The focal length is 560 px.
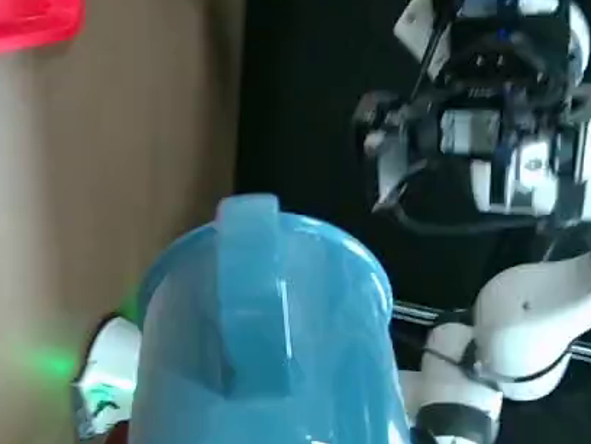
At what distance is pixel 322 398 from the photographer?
11.4cm

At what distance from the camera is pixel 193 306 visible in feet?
0.44

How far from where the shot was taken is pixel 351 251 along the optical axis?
150 millimetres

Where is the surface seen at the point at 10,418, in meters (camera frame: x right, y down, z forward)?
(-0.404, 0.279, 0.785)

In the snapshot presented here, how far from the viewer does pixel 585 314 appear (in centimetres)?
52.3

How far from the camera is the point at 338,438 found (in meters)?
0.11

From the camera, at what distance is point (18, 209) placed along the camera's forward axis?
0.73 m

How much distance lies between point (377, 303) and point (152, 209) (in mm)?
1007

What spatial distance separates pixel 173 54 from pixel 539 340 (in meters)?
0.82

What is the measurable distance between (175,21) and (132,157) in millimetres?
269

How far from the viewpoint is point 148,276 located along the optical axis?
0.507 ft

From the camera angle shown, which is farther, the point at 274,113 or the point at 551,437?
the point at 274,113

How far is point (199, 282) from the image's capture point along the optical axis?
13.7 centimetres

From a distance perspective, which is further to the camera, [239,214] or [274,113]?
[274,113]

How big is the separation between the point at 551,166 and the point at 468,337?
1.124 feet

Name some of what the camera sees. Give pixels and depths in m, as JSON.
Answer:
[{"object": "blue cup", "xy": [262, 396], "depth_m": 0.112}]

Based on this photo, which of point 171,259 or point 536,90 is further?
point 536,90

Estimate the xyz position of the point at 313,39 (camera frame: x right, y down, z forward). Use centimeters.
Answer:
(4.3, -42.2, 133.7)
